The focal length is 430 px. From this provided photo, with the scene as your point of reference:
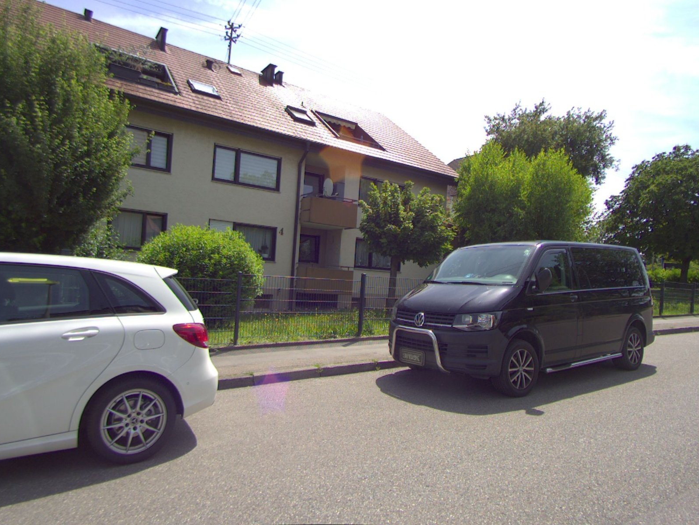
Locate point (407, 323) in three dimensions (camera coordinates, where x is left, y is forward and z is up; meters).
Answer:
(-0.76, 5.78, -0.78)

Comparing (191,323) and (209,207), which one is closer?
(191,323)

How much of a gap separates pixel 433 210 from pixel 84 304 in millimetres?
11207

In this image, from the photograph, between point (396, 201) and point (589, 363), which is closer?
point (589, 363)

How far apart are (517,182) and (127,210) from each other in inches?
611

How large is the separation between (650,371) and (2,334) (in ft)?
27.0

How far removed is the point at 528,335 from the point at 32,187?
7.41m

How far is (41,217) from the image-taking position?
6.83 meters

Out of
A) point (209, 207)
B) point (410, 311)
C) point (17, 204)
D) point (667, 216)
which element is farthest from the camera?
point (667, 216)

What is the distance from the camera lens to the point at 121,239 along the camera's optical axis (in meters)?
13.8

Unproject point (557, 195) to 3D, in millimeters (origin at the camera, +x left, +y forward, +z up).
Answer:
(-7967, 17032, 2466)

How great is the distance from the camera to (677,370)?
7008mm

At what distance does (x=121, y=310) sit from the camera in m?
3.24

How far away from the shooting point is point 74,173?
7.05m

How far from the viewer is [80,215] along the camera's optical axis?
7.18 m

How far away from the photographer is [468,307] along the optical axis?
522 centimetres

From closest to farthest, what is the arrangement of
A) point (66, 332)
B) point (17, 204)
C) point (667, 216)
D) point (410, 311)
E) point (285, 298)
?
1. point (66, 332)
2. point (410, 311)
3. point (17, 204)
4. point (285, 298)
5. point (667, 216)

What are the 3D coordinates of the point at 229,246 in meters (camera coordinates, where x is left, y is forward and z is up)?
(2.91, 10.26, 0.36)

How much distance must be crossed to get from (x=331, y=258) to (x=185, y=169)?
7.07 m

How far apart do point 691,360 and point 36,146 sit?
1113cm

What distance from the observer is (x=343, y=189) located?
18.6 meters

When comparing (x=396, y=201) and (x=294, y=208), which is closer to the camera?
(x=396, y=201)

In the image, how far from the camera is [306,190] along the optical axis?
19.1 metres
